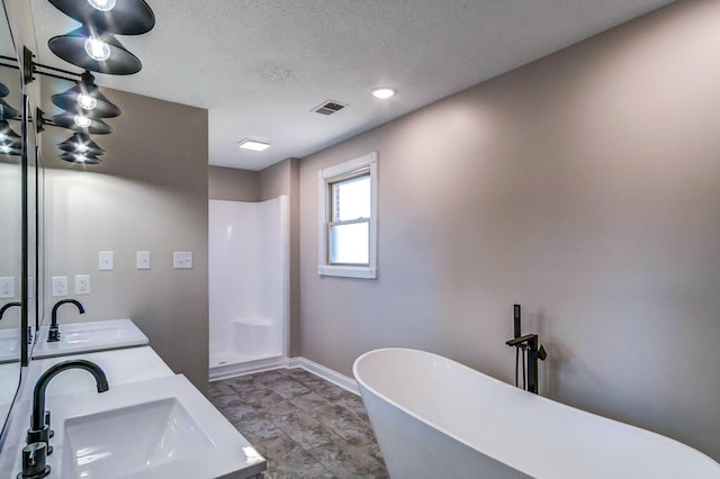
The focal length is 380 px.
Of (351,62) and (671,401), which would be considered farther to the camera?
(351,62)

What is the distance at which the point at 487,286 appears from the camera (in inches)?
98.6

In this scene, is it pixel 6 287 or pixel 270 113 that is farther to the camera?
pixel 270 113

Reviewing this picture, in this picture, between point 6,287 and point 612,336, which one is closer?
point 6,287

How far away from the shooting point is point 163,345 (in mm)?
2777

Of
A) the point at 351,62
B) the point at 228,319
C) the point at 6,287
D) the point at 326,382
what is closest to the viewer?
the point at 6,287

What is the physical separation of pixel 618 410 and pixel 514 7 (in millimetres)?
2008

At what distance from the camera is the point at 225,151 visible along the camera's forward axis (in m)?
4.20

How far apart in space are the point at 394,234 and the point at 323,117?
114 cm

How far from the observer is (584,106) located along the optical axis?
80.0 inches

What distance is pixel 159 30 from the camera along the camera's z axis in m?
1.93

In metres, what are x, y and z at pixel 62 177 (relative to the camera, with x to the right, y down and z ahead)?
(-1.88, -0.39, 2.41)

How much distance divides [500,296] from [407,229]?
0.95m

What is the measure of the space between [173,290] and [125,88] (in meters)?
1.45

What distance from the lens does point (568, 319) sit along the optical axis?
2086mm

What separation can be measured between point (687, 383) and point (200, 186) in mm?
3145

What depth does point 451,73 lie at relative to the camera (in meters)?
2.42

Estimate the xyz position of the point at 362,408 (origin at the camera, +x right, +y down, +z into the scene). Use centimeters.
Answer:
(2, 143, 323)

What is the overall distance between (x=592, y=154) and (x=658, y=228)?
0.48 m

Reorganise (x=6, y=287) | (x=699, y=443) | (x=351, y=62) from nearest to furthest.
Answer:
(x=6, y=287), (x=699, y=443), (x=351, y=62)

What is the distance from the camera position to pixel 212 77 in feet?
8.02

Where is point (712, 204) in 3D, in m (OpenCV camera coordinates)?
(1.50, -0.15, 1.63)

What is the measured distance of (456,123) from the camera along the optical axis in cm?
272
